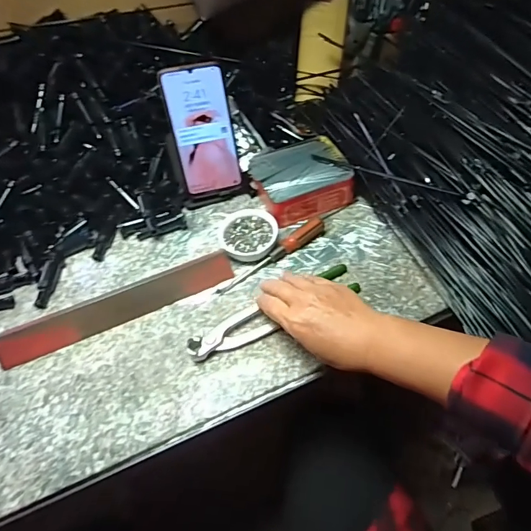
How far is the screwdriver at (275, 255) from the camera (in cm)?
53.4
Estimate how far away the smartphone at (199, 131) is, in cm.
56.2
